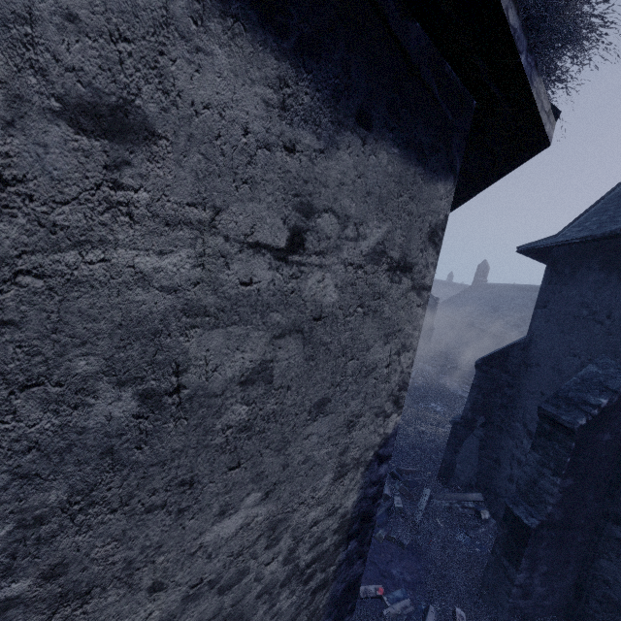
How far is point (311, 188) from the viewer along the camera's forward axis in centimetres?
174

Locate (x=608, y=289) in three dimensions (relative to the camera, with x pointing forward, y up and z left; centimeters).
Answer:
(587, 39, -564)

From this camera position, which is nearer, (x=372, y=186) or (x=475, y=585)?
(x=372, y=186)

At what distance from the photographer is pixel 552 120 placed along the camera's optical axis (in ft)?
7.47

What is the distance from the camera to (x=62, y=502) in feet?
4.14

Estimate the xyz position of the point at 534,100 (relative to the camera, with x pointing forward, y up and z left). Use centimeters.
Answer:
(200, 136, -144)

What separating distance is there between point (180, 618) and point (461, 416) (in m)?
8.68

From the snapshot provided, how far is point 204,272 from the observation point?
1438 mm

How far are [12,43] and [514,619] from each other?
885cm

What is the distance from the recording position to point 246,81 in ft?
4.52

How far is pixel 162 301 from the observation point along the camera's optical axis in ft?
4.42

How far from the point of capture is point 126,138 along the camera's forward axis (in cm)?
114

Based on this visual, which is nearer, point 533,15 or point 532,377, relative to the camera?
point 533,15

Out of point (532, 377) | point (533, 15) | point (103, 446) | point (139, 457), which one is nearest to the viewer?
point (103, 446)

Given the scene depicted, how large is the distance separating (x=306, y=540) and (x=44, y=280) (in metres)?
2.52

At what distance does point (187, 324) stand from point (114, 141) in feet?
2.50

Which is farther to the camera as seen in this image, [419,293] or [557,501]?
[557,501]

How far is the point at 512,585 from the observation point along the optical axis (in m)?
5.32

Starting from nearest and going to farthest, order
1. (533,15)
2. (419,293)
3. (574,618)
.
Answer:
(533,15) < (419,293) < (574,618)

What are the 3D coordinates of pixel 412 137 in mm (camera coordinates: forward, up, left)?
(2225, 1241, -733)

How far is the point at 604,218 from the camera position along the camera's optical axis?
6547mm

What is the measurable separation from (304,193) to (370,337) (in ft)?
3.98

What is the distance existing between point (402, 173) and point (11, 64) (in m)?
2.05
